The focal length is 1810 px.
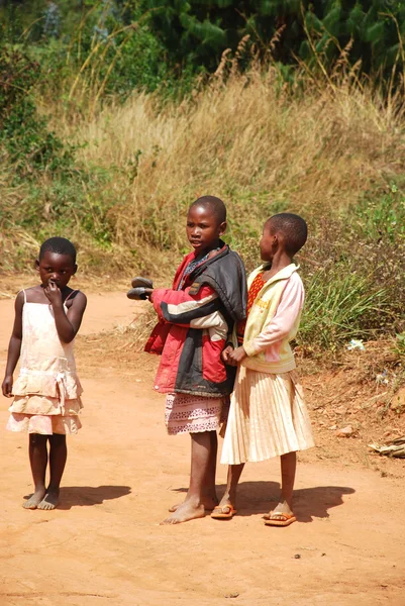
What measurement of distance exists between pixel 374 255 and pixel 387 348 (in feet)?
5.00

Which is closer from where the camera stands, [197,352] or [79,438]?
[197,352]

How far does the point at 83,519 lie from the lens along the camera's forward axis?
8.65 metres

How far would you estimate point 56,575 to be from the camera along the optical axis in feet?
23.9

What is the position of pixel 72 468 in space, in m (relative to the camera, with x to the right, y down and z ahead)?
(-0.75, 0.95, 10.44)

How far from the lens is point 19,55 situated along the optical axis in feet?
86.0

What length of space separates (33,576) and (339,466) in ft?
13.1

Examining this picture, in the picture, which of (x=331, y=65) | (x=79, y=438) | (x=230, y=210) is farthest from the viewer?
(x=331, y=65)

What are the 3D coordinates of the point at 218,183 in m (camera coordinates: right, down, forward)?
(0.21, -1.52, 23.05)

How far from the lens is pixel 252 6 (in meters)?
29.1

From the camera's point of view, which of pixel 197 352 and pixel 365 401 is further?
pixel 365 401

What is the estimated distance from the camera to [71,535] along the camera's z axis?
323 inches

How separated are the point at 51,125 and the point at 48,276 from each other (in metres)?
17.5

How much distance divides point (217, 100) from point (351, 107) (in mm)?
1904

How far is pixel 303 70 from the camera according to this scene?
90.1 ft

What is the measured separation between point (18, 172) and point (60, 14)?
55.7ft

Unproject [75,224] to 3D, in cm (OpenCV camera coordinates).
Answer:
(-159, -98, 2255)

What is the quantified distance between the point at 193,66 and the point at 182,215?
814 cm

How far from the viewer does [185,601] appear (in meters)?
6.89

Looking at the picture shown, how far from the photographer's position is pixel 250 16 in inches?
1137

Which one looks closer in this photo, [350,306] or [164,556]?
[164,556]

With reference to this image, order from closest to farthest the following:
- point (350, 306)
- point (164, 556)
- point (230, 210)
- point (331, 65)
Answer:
point (164, 556) < point (350, 306) < point (230, 210) < point (331, 65)

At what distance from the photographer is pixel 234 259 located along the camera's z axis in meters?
8.64
